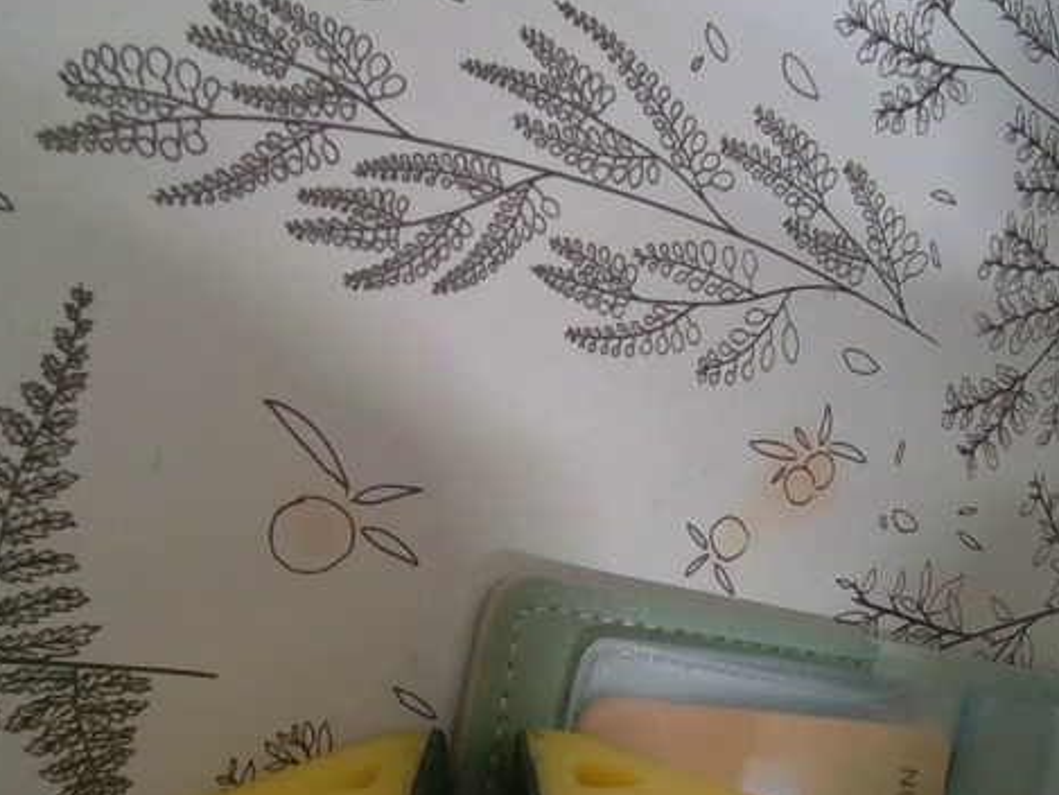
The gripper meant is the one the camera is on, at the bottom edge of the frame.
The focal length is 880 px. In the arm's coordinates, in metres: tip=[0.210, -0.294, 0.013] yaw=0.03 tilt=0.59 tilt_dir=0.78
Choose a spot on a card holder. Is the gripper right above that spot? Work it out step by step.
Card holder: pixel (527, 638)
Spot straight below the gripper: (476, 766)
Offset right in the picture ≈ 0.006 m
Offset up in the picture ≈ 0.013 m
Picture right, in the arm's axes = (cos(yaw), sin(yaw)) = (cos(0.03), sin(0.03)) = (1.000, 0.030)
Picture up, in the arm's axes = (-sin(yaw), cos(yaw)) = (-0.030, 1.000)
Move = offset right * picture right + offset up * picture up = 0.006 * (1.000, 0.030) + 0.013 * (-0.030, 1.000) = (0.006, 0.013) m
New position = tip + move = (0.210, -0.294) + (0.006, 0.013) = (0.216, -0.281) m
Length of the move = sqrt(0.006^2 + 0.013^2) = 0.014 m
Lined up (within 0.02 m)? 0.014 < 0.02, so yes
